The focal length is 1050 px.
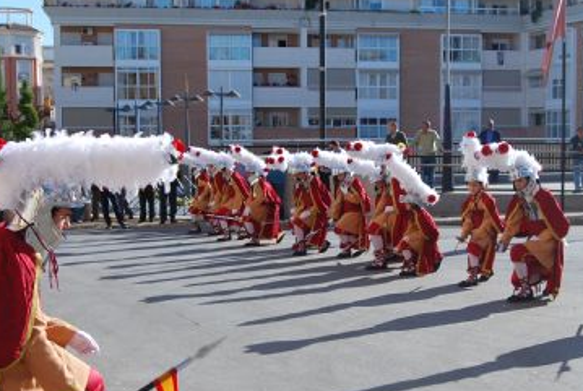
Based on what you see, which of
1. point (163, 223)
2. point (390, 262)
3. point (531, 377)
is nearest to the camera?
point (531, 377)

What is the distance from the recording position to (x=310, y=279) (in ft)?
50.2

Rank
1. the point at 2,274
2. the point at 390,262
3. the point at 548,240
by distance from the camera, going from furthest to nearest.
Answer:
the point at 390,262, the point at 548,240, the point at 2,274

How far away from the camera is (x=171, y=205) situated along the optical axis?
26.7 meters

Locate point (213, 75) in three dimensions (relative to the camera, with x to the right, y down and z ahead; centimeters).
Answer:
(-457, -705, 6221)

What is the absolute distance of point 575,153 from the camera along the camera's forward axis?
26.9 metres

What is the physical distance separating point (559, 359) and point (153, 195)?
64.0 ft

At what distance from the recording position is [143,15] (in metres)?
61.7

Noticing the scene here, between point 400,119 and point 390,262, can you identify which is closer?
point 390,262

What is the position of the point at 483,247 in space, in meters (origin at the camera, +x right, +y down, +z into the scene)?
(2.62, 0.71, 14.26)

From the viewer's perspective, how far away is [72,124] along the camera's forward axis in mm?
60757

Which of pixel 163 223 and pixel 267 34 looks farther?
pixel 267 34

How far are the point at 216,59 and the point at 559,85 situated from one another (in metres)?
20.5

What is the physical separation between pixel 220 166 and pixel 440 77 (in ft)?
143

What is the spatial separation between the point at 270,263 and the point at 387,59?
48.3m

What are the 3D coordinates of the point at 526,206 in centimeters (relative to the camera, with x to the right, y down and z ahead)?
(287, 14, 1275)

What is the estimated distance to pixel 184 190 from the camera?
33.5 m

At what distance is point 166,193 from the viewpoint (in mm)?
27023

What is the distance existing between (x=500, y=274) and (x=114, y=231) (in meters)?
12.5

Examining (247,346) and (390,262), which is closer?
(247,346)

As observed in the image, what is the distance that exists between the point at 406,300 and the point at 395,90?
52.4 meters

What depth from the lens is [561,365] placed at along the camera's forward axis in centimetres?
901

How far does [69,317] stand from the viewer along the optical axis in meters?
12.4
